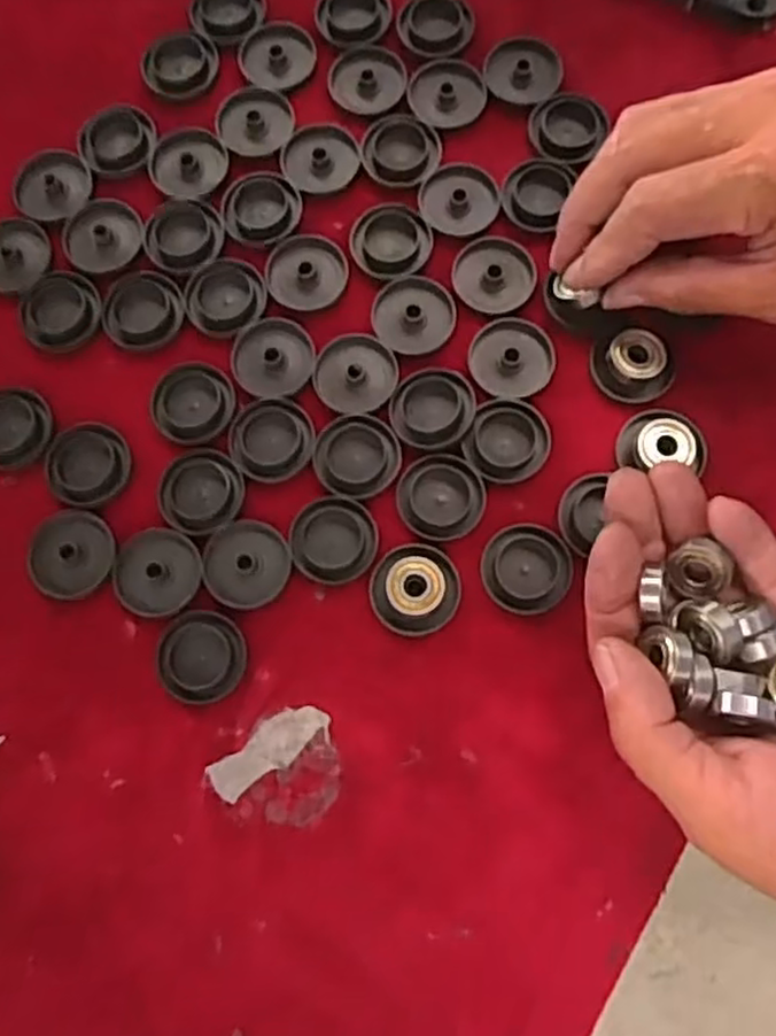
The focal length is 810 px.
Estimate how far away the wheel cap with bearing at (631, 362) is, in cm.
31.6
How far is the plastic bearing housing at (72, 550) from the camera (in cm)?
31.3
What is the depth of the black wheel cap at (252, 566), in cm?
30.5
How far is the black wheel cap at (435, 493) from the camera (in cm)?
31.0
